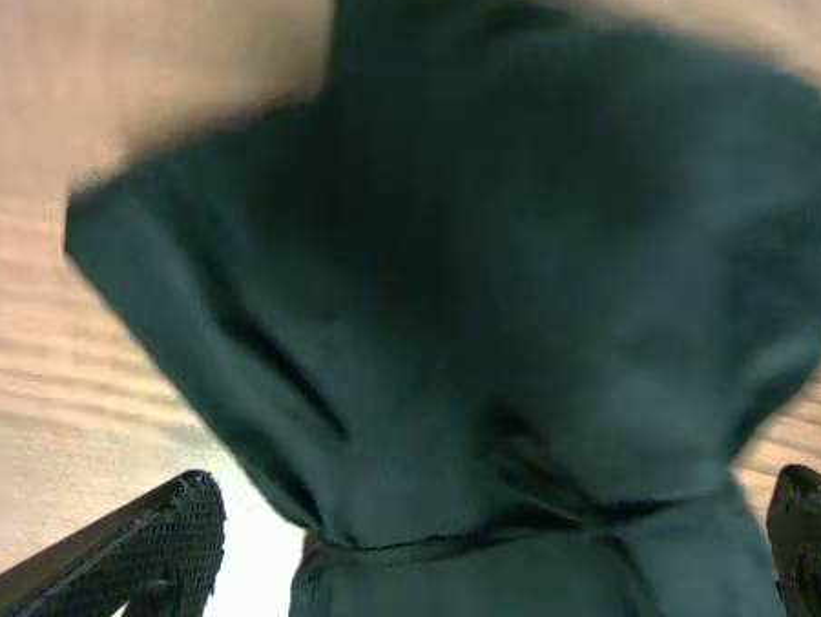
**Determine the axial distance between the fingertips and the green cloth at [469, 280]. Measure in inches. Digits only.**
4.4

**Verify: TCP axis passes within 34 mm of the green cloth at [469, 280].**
Yes

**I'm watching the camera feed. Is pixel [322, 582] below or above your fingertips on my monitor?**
Below

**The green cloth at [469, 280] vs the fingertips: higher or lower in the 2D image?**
Higher

